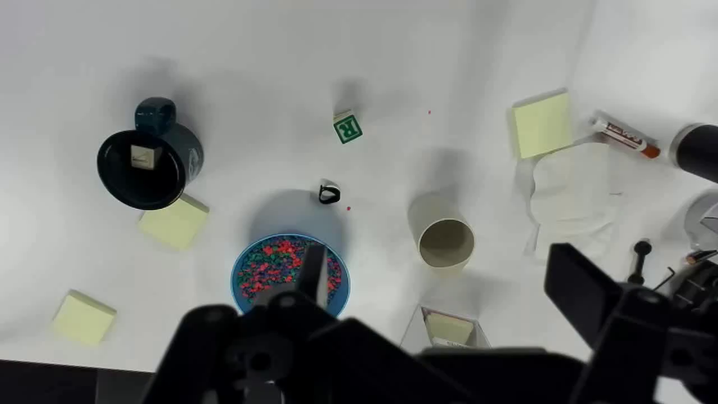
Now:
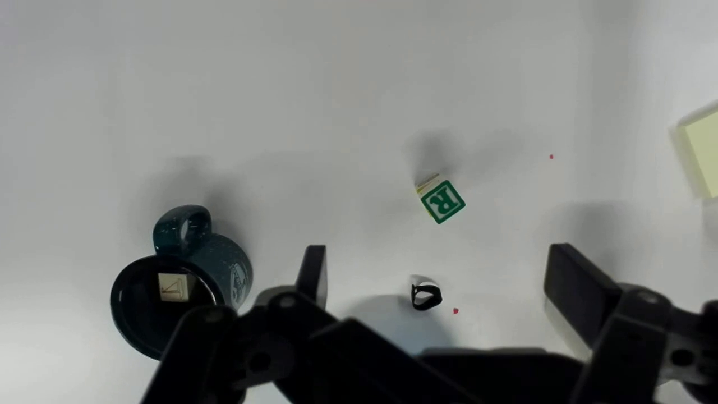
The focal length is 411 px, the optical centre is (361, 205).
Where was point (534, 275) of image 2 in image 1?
[404, 191]
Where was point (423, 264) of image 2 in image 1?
[328, 170]
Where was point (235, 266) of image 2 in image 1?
[193, 150]
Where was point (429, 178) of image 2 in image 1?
[343, 111]
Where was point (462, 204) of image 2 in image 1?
[360, 133]
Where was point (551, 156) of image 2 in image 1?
[429, 111]
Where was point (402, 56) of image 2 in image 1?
[338, 17]
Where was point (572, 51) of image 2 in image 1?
[454, 41]
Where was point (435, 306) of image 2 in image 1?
[334, 202]
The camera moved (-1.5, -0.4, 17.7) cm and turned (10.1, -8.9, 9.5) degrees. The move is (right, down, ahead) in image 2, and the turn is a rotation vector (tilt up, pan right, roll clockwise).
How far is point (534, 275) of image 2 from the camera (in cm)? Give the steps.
Same point in image 1: (404, 191)
Lens distortion: small
Without the rotation = (404, 191) rotated by (-10.1, 8.9, -9.5) degrees = (474, 252)
Disparity in x = 474 - 534 = -60 px
Pixels from centre = 474 - 361 = 113 px
Depth = (focal length * move right - pixels from centre * move ahead) / disparity = (411 * (-1.5) - 113 * 17.7) / (-60) = (-616.5 - 2000.1) / (-60) = -2616.6 / (-60) = 43.6 cm
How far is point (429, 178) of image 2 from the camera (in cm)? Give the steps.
Same point in image 1: (343, 111)
Lens distortion: small
Without the rotation = (343, 111) rotated by (-10.1, 8.9, -9.5) degrees = (398, 184)
Disparity in x = 398 - 429 = -31 px
Pixels from centre = 398 - 361 = 37 px
Depth = (focal length * move right - pixels from centre * move ahead) / disparity = (411 * (-1.5) - 37 * 17.7) / (-31) = (-616.5 - 654.9) / (-31) = -1271.4 / (-31) = 41.0 cm
